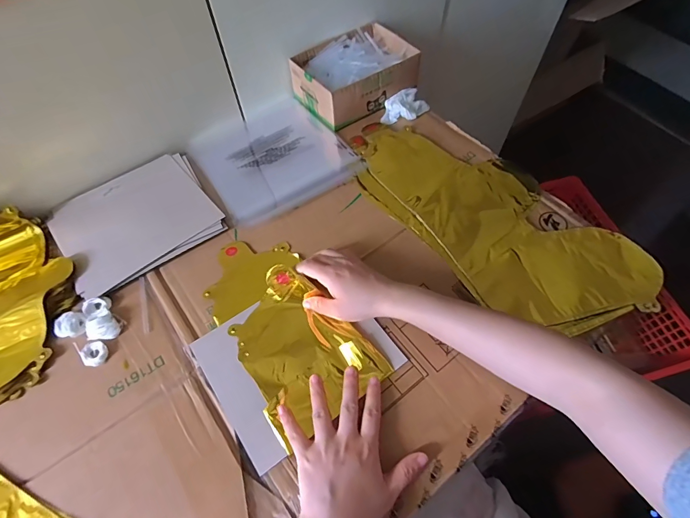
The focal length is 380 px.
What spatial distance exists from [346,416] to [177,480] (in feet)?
0.583

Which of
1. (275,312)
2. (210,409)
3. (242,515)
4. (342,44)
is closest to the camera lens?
(242,515)

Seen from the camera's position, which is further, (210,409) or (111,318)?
(111,318)

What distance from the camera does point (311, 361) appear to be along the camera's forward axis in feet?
1.411

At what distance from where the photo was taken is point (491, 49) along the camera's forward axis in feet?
4.232

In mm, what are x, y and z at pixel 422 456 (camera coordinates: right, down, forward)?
(76, 195, 373)

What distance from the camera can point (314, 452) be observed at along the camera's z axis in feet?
1.205

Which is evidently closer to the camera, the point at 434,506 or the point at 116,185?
the point at 434,506

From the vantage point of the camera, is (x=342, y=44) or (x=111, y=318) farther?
(x=342, y=44)

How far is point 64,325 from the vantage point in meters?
0.452

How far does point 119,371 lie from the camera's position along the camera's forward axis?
43.0 centimetres

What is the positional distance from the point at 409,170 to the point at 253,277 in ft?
0.932

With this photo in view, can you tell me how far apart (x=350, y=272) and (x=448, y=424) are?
194 millimetres

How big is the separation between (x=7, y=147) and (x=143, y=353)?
34.9 cm

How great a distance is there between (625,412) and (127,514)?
18.06 inches

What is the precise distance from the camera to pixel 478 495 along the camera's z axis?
0.484 metres

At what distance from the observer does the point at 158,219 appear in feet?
1.751

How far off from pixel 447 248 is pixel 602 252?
7.88 inches

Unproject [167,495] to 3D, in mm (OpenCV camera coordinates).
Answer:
(-174, 231, 369)

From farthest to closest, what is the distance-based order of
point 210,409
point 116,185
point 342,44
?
point 342,44 > point 116,185 > point 210,409

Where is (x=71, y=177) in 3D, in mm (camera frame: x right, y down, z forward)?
(-418, -125, 579)

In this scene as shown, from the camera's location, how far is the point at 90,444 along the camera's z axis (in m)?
0.390

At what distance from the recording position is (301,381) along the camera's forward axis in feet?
1.378
